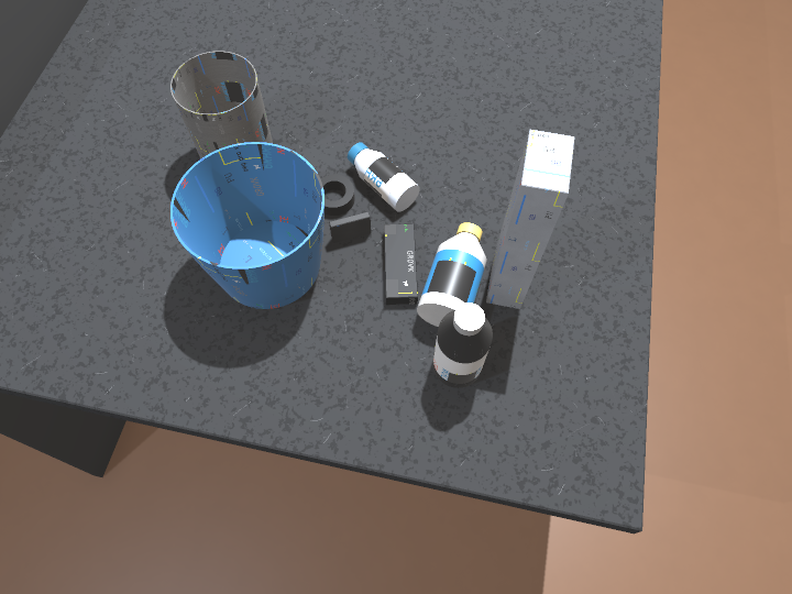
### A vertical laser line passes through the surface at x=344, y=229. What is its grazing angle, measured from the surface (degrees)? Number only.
1

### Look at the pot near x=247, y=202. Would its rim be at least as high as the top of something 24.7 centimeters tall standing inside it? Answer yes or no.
No

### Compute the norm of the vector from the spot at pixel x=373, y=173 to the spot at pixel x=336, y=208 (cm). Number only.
6.6

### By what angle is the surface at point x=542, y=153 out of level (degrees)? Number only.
0

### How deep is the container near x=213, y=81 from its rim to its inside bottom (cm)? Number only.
13.1

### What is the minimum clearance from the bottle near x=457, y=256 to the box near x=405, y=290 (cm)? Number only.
0.7

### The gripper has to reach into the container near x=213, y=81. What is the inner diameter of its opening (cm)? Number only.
10.0

